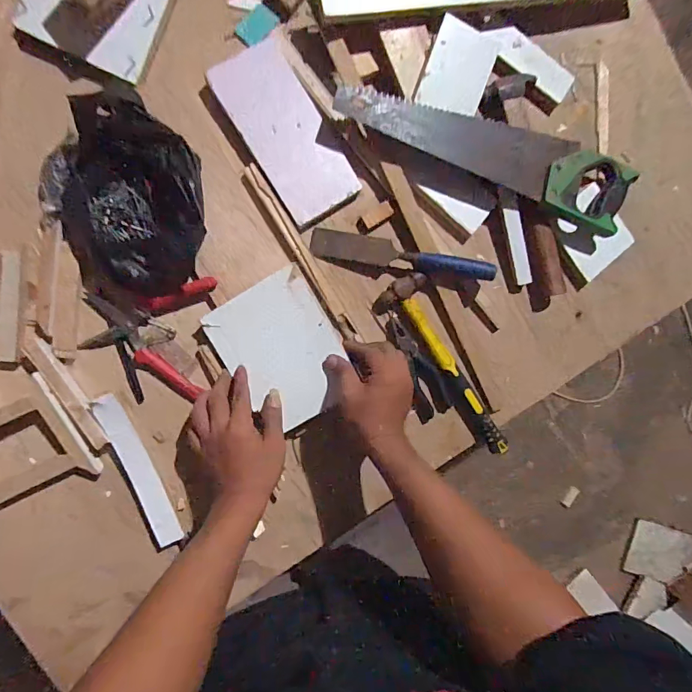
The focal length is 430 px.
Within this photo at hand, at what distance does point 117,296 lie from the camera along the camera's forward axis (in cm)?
53.3

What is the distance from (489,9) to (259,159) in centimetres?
36.9

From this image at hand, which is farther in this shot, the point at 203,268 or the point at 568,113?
the point at 568,113

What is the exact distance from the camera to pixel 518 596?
0.37 meters

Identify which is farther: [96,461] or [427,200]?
[427,200]

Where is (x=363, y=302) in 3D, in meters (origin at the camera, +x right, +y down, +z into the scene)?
(0.024, -0.060, 0.584)

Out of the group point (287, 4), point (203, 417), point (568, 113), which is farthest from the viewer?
point (568, 113)

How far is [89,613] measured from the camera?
51.5cm

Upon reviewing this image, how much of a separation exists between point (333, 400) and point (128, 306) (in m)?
0.28

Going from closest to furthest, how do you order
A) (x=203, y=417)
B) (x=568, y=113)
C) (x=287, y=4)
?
(x=203, y=417) → (x=287, y=4) → (x=568, y=113)

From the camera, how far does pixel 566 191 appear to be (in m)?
0.59

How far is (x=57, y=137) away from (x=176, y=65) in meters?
0.17

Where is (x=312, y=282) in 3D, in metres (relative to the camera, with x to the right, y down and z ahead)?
(-0.044, -0.084, 0.563)

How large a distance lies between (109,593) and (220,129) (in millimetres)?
601

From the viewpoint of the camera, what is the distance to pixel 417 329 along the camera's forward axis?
1.920 feet

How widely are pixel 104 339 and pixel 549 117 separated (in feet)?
2.25

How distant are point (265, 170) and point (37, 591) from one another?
579 mm

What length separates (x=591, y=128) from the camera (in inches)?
24.68

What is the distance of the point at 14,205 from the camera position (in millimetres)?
504

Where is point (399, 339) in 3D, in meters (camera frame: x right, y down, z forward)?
(0.075, -0.009, 0.593)

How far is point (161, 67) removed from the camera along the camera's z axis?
0.53m

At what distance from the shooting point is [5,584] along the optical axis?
0.49 m
